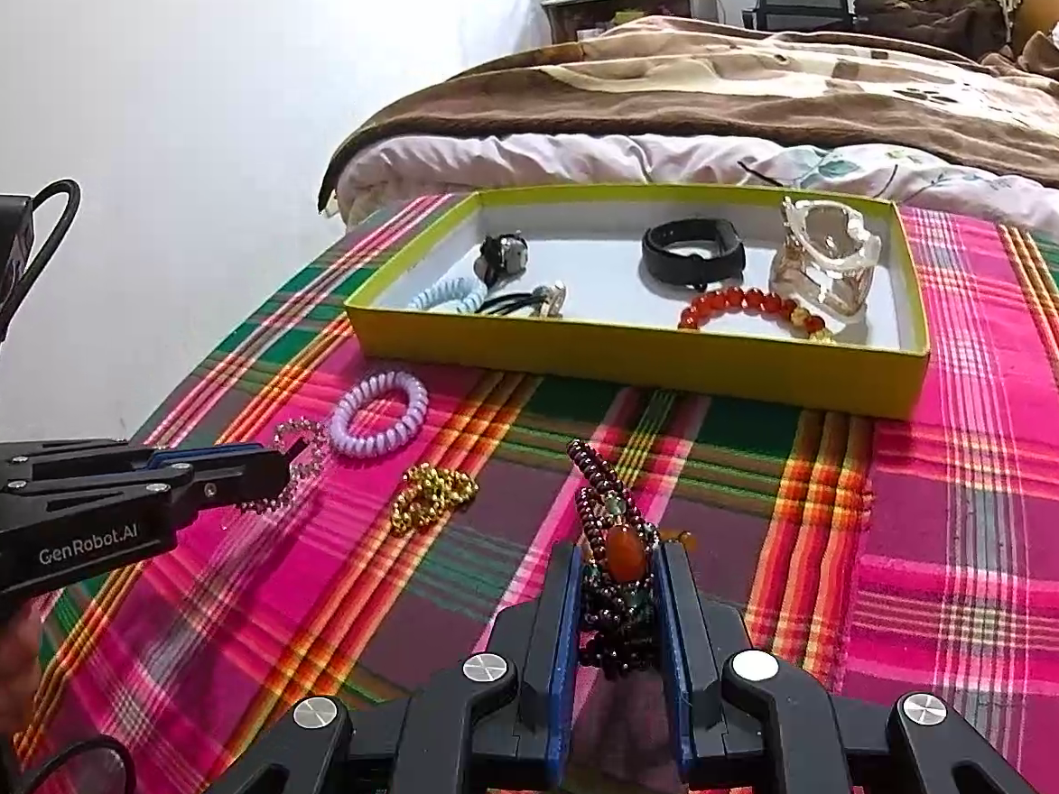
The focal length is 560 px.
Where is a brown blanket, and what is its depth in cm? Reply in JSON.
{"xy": [930, 89], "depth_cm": 88.5}
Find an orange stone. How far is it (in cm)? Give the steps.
Location: (624, 546)
Edge pixels: (622, 524), (628, 582)
Apparent size = √((628 − 622)² + (582 − 524)²) = 58 px
Real size ≈ 1.2 cm
Depth = focal length × real size ÷ apparent size = 560 × 1.2 ÷ 58 = 11.6 cm
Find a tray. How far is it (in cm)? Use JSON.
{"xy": [618, 330], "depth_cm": 21.7}
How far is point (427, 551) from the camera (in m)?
0.192
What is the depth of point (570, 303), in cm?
29.3
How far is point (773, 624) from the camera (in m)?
0.155
